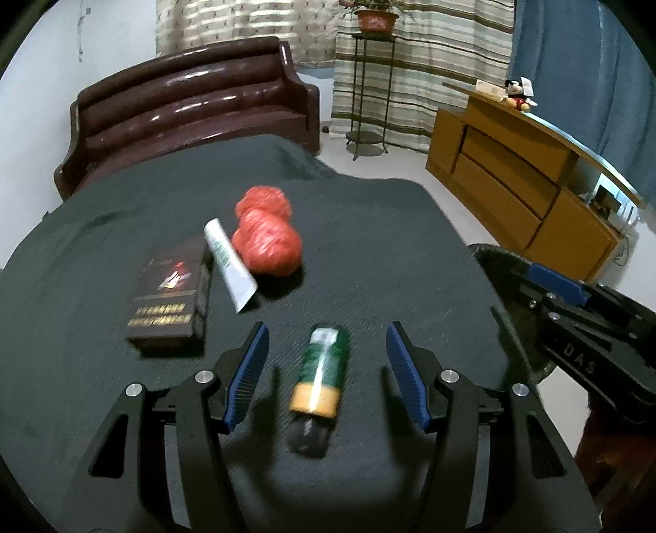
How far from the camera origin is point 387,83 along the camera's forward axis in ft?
4.92

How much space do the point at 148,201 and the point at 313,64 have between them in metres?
2.10

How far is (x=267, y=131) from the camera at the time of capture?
141.5 cm

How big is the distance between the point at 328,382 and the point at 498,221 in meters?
1.32

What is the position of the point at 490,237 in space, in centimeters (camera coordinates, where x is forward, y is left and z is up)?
(114.5, -86.0, 14.9)

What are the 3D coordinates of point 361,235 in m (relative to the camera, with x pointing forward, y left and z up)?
(0.219, -0.028, 0.026)

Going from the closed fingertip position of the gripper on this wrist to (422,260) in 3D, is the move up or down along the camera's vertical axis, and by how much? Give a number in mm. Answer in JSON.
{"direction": "up", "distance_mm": 39}

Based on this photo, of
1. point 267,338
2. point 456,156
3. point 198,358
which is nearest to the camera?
point 267,338

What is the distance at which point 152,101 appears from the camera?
122.2 centimetres

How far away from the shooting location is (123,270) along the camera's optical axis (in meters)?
0.18

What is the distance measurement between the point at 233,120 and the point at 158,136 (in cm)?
55.5

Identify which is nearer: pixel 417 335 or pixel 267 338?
pixel 267 338

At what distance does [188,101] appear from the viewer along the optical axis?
4.487 feet

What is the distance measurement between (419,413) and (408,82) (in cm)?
210.2

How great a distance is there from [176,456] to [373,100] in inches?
83.86

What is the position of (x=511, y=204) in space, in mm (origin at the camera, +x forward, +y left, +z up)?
(952, -869, 290)

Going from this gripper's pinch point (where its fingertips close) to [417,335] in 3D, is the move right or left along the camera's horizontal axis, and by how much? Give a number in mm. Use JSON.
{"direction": "right", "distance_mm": 57}

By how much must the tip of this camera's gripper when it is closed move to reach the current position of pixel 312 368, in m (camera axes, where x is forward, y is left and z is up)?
(-0.011, 0.008, -0.017)

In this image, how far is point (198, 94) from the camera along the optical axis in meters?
1.40

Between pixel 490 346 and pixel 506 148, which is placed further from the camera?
pixel 506 148

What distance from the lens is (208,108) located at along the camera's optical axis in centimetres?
142.0

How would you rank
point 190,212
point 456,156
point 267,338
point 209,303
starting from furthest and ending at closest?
point 456,156
point 190,212
point 209,303
point 267,338

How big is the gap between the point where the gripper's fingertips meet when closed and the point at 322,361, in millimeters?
16

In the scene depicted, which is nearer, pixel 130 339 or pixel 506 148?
pixel 130 339

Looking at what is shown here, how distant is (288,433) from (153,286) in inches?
5.17

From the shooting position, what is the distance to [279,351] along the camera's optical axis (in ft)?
0.48

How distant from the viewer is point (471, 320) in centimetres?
16.0
